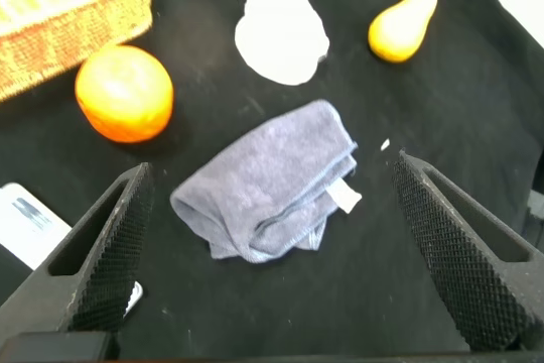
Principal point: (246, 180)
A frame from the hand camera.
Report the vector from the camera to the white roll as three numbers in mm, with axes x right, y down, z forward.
39, -153, 357
